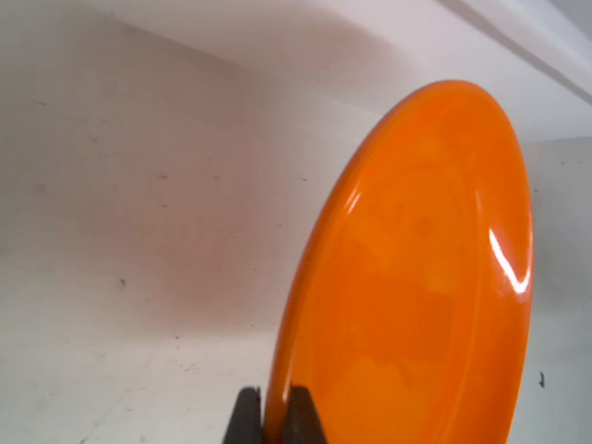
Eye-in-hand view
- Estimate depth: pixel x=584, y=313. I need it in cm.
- 55.5 cm
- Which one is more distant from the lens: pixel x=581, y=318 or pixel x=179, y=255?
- pixel x=581, y=318
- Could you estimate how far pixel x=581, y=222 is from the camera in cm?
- 57.6 cm
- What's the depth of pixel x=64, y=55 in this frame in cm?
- 17.4 cm
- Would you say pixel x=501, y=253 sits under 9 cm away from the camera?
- no
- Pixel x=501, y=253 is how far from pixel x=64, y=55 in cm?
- 19.7 cm
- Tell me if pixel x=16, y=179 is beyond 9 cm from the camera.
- yes
